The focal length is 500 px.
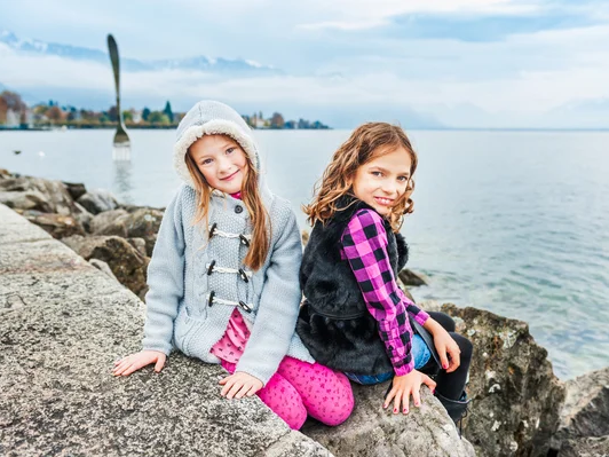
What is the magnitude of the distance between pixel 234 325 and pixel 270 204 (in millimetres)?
560

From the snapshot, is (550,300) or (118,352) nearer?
(118,352)

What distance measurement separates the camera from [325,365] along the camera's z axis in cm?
209

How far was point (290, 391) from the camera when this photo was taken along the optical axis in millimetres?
2052

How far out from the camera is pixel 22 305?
2.65 m

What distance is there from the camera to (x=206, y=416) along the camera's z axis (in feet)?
5.71

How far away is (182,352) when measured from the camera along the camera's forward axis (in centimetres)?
217

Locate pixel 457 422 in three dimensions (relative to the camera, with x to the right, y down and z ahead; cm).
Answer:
(76, 96, 249)

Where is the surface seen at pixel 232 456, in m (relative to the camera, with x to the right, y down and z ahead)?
(-0.22, 0.71, 1.55)

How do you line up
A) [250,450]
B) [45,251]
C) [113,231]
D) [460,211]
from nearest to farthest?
[250,450] → [45,251] → [113,231] → [460,211]

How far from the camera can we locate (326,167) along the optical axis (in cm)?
215

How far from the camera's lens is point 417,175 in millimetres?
34337

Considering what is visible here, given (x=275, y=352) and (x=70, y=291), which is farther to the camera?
(x=70, y=291)

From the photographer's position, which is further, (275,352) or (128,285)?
(128,285)

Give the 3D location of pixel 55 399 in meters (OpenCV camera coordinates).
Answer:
(-0.91, 0.62, 1.80)

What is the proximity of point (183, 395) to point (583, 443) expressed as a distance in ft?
8.17

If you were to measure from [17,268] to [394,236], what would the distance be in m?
2.54

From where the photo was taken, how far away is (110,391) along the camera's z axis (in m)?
1.86

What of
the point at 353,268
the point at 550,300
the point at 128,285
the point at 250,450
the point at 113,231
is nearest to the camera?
the point at 250,450

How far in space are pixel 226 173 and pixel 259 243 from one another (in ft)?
1.08

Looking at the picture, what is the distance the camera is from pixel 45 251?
3639 millimetres

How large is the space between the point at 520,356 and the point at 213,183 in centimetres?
262

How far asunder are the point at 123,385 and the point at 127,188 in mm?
23951
